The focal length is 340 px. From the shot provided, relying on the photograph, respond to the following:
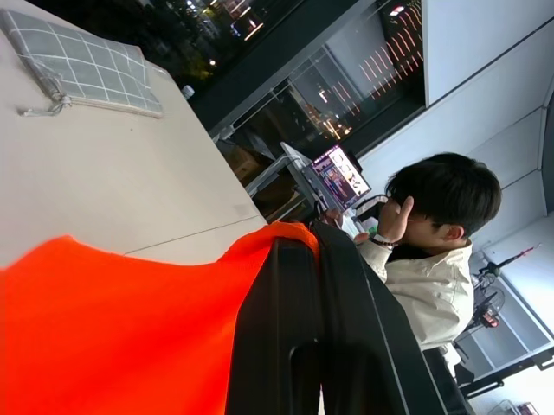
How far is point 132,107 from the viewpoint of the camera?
51.1cm

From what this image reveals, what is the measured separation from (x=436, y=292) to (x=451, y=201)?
22.0 cm

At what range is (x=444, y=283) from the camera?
0.80 m

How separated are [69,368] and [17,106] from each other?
302 mm

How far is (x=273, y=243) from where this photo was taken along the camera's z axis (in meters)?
0.08

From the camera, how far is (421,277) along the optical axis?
81.7 centimetres

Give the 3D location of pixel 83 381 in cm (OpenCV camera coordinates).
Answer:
(-8.7, 7.9, 15.1)

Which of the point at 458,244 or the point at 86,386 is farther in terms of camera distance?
the point at 458,244

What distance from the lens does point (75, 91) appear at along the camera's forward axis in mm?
418

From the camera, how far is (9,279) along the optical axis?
0.648 feet

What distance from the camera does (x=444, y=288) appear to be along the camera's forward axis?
0.80 metres

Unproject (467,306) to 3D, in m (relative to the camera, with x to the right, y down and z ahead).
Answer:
(0.447, 0.233, 0.797)

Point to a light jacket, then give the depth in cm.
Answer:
(433, 260), 81.7 cm

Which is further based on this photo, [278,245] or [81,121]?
[81,121]

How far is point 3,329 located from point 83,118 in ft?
1.02

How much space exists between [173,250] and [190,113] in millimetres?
439

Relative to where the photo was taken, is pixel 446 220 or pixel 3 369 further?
pixel 446 220

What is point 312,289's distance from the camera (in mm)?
68
